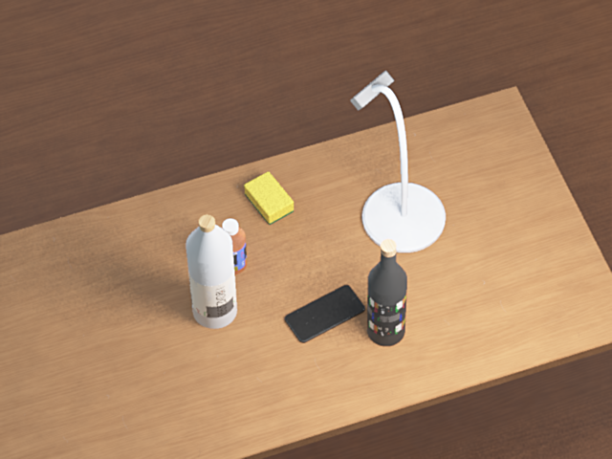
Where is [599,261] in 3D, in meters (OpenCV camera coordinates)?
(0.590, 0.065, 4.478)

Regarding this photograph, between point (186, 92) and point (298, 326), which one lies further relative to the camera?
point (186, 92)

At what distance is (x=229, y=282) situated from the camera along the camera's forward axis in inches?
169.22

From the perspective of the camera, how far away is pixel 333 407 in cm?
429.6

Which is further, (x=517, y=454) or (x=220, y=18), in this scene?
(x=220, y=18)

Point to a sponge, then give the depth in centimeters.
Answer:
(269,198), 453.3 centimeters

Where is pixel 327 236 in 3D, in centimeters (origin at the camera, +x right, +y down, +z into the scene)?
(4.4, 1.5, 452.2)

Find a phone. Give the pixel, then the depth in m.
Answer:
(324, 314), 4.407 m

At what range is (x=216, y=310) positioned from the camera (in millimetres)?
4346

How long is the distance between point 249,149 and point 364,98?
125.1 centimetres

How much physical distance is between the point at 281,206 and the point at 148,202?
280mm

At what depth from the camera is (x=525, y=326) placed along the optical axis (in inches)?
172.98

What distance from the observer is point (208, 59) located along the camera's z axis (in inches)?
222.65

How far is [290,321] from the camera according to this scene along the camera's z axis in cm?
439.8

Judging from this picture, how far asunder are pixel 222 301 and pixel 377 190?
44.8cm

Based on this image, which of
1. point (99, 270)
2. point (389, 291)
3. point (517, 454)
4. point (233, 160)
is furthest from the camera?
point (233, 160)

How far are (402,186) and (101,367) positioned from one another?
696 millimetres

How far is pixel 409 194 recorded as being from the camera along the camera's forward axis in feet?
14.947

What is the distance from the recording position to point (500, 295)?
443.6cm
